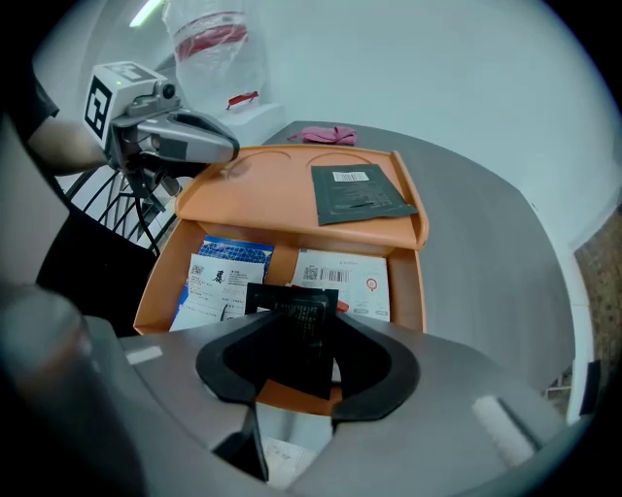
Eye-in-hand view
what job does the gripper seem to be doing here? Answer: It seems to be moving flat packets into or out of an orange box.
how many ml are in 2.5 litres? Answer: There are 2500 ml in 2.5 litres.
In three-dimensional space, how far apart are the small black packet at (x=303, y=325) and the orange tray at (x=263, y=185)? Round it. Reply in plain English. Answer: About 13 cm apart.
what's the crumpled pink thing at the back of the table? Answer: a piece of cloth
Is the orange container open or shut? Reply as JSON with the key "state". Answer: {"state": "open"}
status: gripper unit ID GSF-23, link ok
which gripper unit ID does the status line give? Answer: The gripper unit ID is GSF-23.
